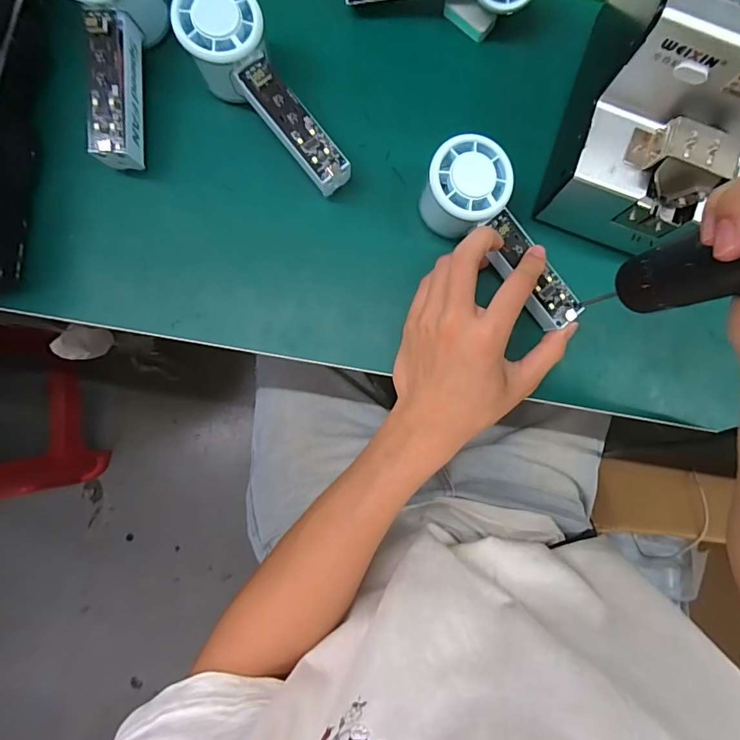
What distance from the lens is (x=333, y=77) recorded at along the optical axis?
0.358 meters

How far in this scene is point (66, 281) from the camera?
365 mm

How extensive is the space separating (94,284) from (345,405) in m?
0.301

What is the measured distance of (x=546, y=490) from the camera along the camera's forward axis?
52.1 centimetres

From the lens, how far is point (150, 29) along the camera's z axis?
0.351 m

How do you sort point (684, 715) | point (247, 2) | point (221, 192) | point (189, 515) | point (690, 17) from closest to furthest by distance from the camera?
point (690, 17) < point (684, 715) < point (247, 2) < point (221, 192) < point (189, 515)

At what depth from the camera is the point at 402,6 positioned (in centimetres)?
36.3

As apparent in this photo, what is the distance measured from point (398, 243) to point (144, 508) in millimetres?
985

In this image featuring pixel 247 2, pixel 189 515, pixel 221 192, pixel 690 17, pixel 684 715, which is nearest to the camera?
pixel 690 17

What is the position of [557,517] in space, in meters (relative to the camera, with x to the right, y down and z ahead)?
(0.215, 0.166, 0.501)

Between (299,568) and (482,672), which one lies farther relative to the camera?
(299,568)

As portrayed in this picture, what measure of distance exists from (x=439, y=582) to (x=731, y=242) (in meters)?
0.290

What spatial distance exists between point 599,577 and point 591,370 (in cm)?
17.4

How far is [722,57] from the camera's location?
213 millimetres

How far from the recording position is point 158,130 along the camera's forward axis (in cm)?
36.6

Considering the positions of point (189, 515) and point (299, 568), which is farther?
point (189, 515)

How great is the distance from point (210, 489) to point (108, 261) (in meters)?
0.811

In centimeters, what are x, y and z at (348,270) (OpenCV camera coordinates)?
(-1.6, -8.0, 35.4)

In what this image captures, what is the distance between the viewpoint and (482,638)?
30.3 cm

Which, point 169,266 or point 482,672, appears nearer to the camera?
point 482,672

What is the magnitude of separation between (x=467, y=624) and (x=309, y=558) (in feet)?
0.390

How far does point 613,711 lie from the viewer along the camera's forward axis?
0.237 meters

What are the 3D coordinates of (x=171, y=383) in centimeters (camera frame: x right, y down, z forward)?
(-45.7, 2.8, 110.5)
